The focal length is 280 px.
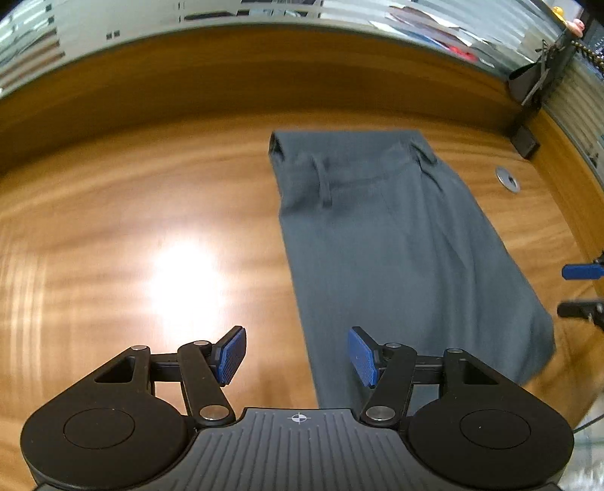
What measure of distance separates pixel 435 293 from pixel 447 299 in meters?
0.015

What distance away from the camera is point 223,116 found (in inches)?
13.11

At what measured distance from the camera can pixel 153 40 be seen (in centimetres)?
23.7

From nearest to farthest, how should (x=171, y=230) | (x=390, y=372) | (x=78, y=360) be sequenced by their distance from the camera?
(x=390, y=372), (x=78, y=360), (x=171, y=230)

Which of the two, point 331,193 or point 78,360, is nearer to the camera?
point 78,360

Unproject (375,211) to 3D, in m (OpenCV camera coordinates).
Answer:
(0.077, -0.046, 0.275)

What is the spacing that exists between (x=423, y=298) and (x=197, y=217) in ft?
0.740

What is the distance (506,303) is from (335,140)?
0.269 meters

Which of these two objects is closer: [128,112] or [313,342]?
[313,342]

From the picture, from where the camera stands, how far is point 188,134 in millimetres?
310

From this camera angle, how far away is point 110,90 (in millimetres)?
273

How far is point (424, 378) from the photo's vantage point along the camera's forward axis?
84 mm

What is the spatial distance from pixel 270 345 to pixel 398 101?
397 mm

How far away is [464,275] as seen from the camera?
25.7cm

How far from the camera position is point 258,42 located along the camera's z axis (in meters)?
0.271

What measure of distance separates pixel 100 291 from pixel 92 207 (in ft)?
0.337

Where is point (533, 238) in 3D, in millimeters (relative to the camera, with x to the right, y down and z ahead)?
(365, -30, 326)

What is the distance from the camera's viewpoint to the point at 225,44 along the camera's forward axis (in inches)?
10.53

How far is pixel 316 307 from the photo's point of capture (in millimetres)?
227

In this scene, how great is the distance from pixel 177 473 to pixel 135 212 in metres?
0.269

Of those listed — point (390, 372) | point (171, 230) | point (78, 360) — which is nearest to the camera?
point (390, 372)

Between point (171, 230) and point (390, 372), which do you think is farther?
point (171, 230)

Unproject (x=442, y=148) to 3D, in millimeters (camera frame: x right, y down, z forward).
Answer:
(222, -169, 374)
